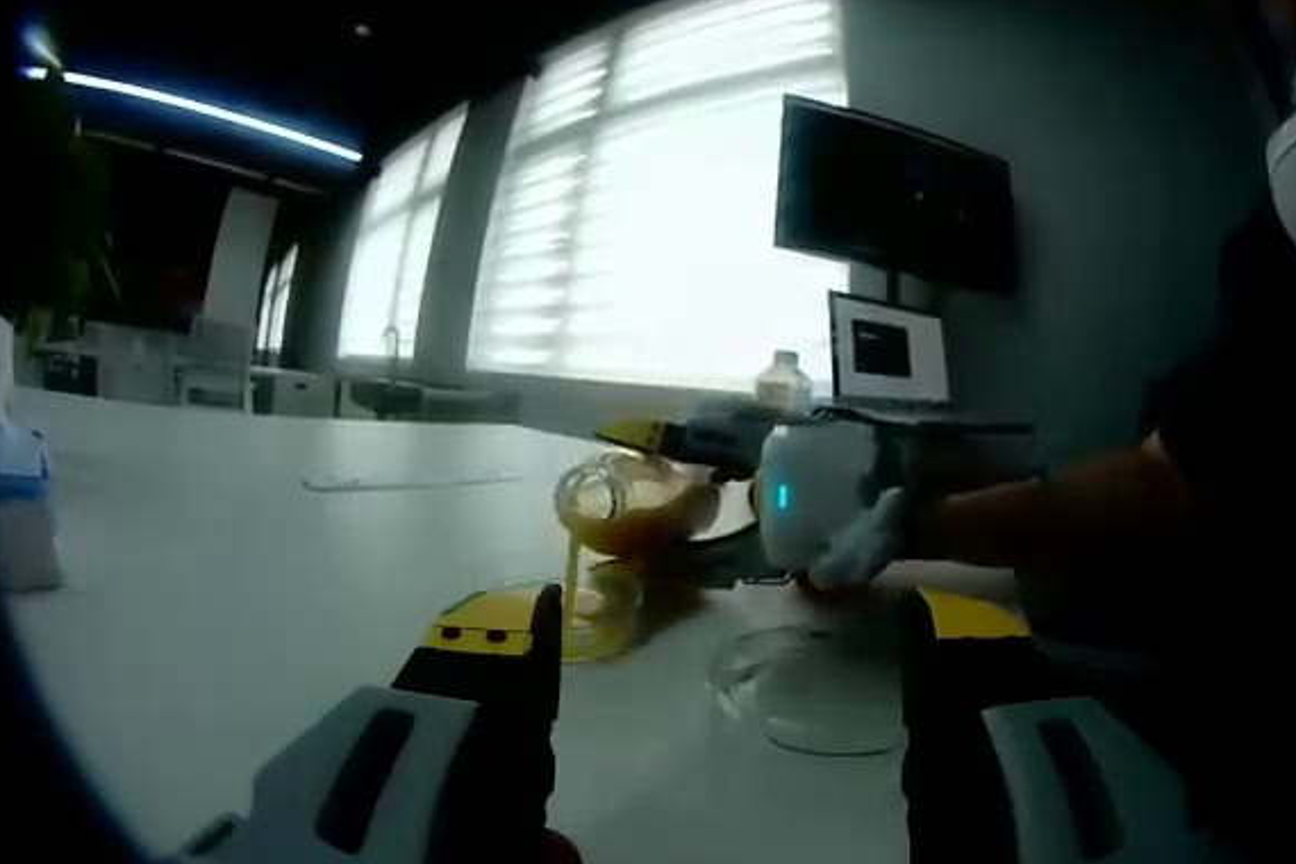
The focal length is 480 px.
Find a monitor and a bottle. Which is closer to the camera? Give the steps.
Monitor: pixel (874, 192), depth ≈ 94.9 cm
Bottle: pixel (783, 387), depth ≈ 76.2 cm
Comparison: 76.2 < 94.9
Answer: bottle
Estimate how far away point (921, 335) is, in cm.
110.3
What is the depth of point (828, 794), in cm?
12.2
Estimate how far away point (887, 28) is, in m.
1.256
